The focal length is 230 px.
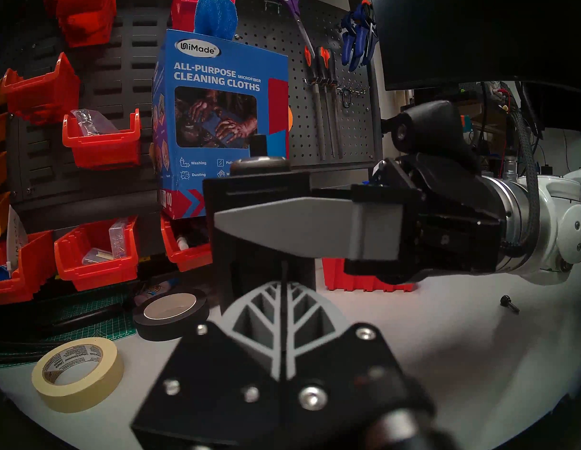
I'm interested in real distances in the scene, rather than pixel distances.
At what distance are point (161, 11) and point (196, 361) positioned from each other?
2.110ft

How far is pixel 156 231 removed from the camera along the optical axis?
0.432 metres

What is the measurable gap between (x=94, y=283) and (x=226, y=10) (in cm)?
40.8

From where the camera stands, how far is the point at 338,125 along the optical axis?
64.8cm

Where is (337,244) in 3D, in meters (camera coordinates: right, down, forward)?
(0.023, 0.009, 0.111)

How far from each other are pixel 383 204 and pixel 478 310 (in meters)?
0.304

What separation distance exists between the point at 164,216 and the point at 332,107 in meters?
0.526

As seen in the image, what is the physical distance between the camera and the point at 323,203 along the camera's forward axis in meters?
0.106

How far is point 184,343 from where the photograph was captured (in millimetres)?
74

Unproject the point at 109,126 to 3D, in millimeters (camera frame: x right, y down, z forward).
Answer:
(-291, -159, 323)

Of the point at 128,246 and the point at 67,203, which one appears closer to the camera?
the point at 128,246

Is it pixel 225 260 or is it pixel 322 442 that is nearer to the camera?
pixel 322 442

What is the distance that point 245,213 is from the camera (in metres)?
0.110

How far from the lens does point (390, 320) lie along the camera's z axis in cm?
29.7

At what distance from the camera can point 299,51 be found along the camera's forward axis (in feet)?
1.865

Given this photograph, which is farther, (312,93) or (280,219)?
(312,93)

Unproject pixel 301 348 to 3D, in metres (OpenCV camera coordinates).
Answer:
(0.003, 0.038, 0.069)

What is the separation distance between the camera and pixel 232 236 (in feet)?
0.407

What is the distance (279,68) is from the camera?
0.327 m

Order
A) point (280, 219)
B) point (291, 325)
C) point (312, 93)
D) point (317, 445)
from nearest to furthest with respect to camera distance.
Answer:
1. point (317, 445)
2. point (291, 325)
3. point (280, 219)
4. point (312, 93)

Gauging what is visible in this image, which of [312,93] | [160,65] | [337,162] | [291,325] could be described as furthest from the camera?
[337,162]

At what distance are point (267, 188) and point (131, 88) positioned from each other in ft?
1.560

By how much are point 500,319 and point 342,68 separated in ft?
2.355
